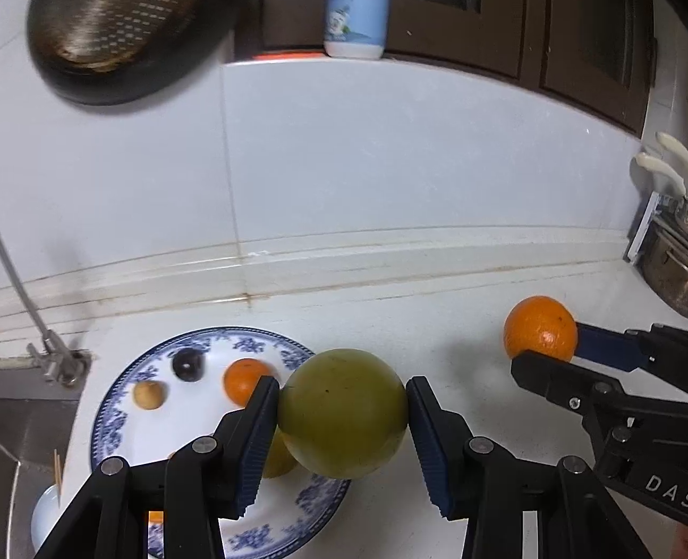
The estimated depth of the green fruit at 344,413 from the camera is 9.1 cm.
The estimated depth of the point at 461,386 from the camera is 26.8 cm.
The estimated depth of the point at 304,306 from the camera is 34.9 cm.
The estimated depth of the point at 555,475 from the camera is 5.8 cm.
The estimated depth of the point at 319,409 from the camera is 9.2 cm.
